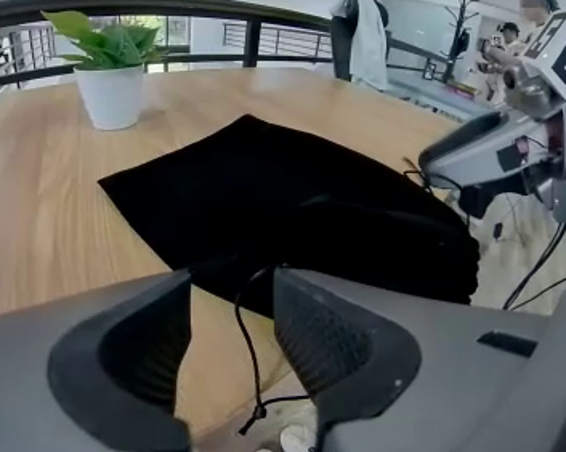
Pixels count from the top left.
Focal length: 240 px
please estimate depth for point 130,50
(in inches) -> That's 8.8 inches.
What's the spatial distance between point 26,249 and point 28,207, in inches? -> I get 2.3 inches.
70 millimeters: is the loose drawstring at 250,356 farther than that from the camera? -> yes
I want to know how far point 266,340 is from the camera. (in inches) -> Its depth is about 6.2 inches.
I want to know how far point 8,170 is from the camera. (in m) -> It's roughly 0.180 meters from the lens.
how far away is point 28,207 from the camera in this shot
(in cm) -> About 16.2 centimeters.
